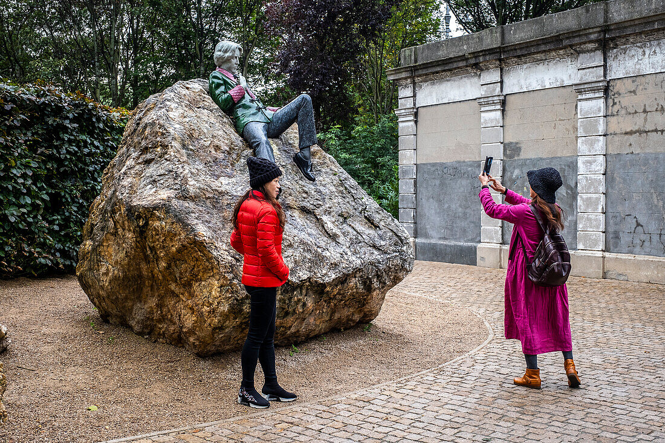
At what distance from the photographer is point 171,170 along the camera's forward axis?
5.29 meters

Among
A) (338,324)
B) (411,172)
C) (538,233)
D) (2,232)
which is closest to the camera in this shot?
(538,233)

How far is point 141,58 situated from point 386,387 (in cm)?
2278

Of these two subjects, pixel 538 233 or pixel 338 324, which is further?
pixel 338 324

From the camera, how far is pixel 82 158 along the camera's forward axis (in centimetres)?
885

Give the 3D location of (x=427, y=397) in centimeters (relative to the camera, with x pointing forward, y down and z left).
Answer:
(469, 150, -81)

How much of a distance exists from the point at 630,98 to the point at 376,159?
10.6 meters

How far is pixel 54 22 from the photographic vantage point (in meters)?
22.0

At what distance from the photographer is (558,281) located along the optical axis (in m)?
4.77

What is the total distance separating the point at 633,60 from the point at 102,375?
10686mm

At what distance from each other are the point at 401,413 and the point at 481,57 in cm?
1037

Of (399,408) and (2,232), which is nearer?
(399,408)

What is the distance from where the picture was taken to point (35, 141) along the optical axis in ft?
27.0

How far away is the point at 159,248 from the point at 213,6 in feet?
70.4

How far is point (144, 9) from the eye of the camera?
73.0ft

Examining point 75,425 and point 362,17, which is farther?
point 362,17

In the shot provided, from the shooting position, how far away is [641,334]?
6859mm

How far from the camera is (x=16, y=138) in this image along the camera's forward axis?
25.6 feet

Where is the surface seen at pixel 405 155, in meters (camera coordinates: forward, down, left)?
(14.55, -1.76, -1.93)

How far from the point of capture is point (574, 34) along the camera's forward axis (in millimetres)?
11102

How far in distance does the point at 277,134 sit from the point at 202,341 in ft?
9.01

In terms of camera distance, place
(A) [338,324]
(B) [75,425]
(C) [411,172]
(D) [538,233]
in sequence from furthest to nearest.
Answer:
(C) [411,172] > (A) [338,324] > (D) [538,233] > (B) [75,425]

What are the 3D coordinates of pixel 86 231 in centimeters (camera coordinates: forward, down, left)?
(614, 11, 275)
